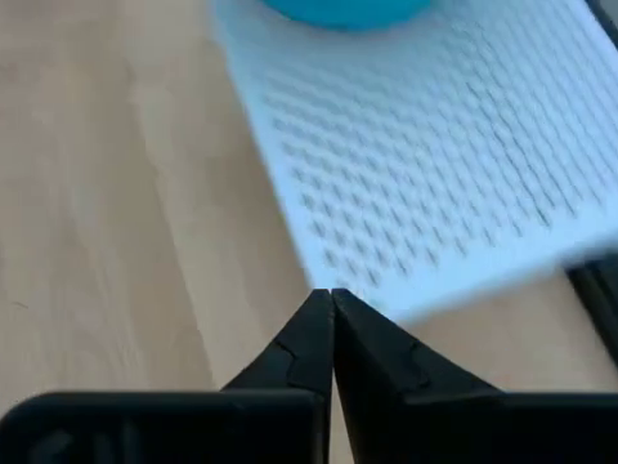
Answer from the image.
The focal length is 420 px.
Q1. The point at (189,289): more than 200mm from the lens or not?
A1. yes

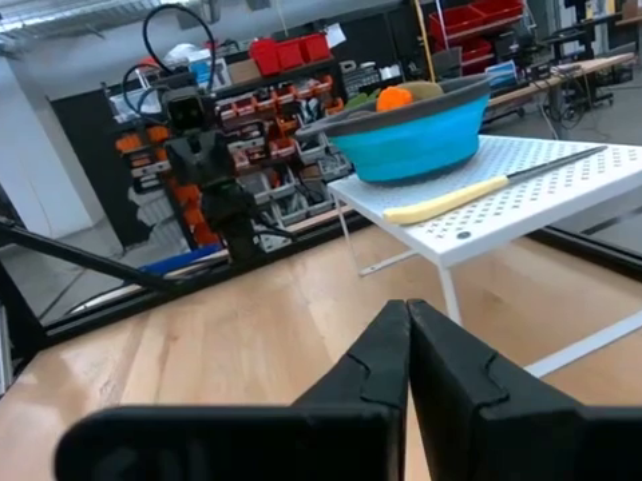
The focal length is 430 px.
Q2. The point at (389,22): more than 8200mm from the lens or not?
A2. no

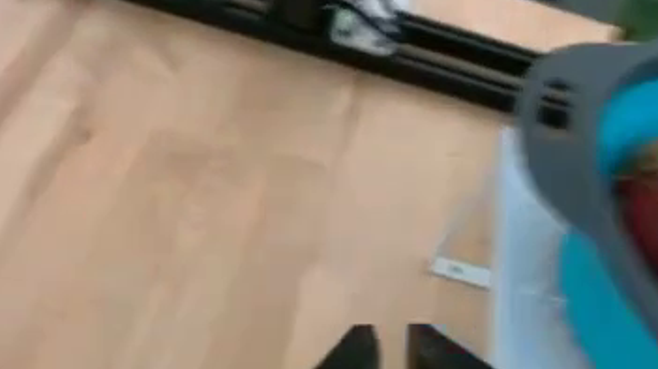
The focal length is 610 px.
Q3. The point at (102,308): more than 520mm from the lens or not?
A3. no

